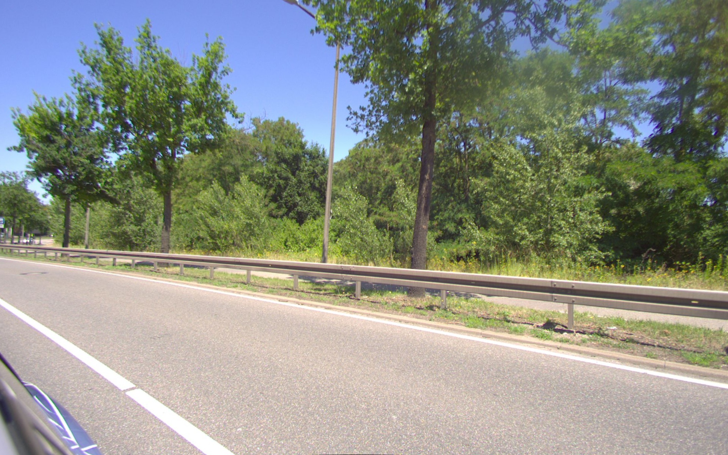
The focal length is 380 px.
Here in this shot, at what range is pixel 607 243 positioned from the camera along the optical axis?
629 inches

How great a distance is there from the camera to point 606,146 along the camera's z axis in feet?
58.0

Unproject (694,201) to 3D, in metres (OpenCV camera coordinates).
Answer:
(11.53, -0.82, 12.98)

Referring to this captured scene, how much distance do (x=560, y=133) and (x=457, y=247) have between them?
285 inches

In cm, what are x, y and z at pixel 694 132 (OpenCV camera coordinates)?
(1323, -360, 1491)

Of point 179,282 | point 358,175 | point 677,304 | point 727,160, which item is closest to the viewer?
point 677,304

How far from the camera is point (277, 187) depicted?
32.7 m

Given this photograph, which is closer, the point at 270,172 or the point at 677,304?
the point at 677,304

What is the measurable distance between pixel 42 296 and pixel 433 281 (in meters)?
9.31

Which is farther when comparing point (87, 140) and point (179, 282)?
point (87, 140)

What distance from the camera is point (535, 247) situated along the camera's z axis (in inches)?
516

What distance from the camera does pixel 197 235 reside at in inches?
1251

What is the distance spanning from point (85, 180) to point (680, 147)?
1177 inches

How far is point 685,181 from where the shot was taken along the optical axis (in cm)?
1309

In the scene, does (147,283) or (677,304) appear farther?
(147,283)

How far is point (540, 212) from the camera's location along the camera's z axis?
1372 centimetres

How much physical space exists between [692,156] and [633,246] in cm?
412

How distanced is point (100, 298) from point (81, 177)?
18682mm

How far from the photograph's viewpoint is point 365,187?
25918 mm

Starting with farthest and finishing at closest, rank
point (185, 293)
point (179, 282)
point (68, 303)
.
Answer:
1. point (179, 282)
2. point (185, 293)
3. point (68, 303)

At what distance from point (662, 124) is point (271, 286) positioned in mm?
17121

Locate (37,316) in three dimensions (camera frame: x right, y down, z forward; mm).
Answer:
(-5775, 1580, 6813)

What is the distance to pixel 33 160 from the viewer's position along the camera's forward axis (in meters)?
21.5
